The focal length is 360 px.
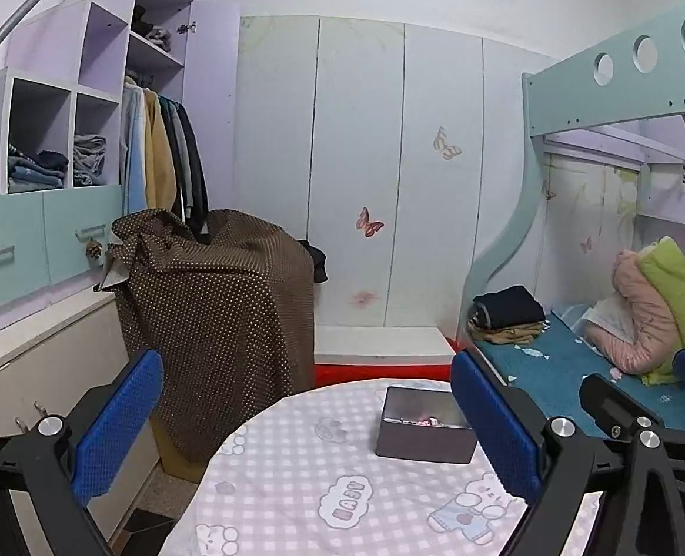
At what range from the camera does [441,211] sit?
62.78 inches

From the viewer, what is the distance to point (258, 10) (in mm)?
1313

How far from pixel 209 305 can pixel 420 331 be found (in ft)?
3.551

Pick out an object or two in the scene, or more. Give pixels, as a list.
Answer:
- tin (424, 424)

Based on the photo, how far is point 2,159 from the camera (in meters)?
0.472

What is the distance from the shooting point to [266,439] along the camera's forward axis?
0.497 meters

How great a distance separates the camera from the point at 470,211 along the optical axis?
5.238 ft

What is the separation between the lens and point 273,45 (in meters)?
1.367

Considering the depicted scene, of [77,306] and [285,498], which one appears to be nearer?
[285,498]

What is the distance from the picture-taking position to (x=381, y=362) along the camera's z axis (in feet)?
4.732

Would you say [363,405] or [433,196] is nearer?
[363,405]

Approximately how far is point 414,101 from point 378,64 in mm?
235

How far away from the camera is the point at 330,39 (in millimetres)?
1371

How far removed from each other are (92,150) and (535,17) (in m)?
2.110

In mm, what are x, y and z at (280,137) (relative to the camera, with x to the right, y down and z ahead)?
(-268, -615, 1488)

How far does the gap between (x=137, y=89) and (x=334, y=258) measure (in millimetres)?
1089

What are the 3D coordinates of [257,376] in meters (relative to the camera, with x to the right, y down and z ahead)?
(-0.216, 0.260, 0.904)
